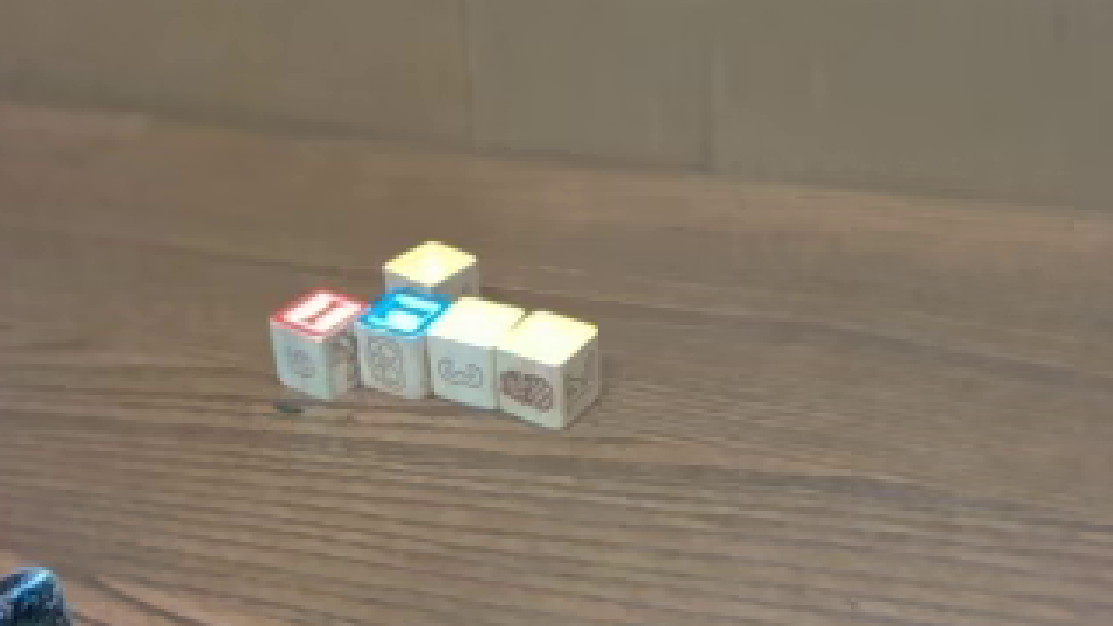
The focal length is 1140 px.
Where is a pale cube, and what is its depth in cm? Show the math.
Location: (544, 358)
Endpoints: (549, 313), (549, 428)
Size in the image = 428 - 313 = 115 px
Physical size: about 4.4 cm
Distance from the camera = focal length * physical size / size in the image = 1140 * 4.4 / 115 = 43.6 cm
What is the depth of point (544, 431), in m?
0.430
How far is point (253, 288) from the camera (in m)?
0.537
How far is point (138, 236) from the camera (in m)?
0.592
